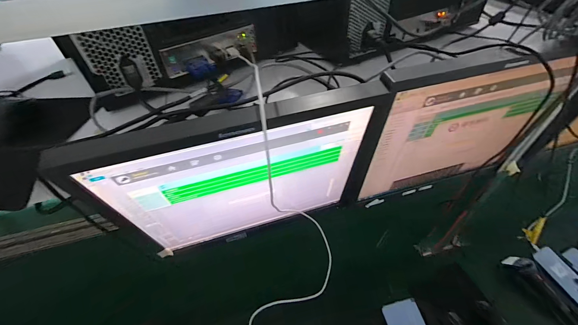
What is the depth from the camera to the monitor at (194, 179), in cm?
39.3
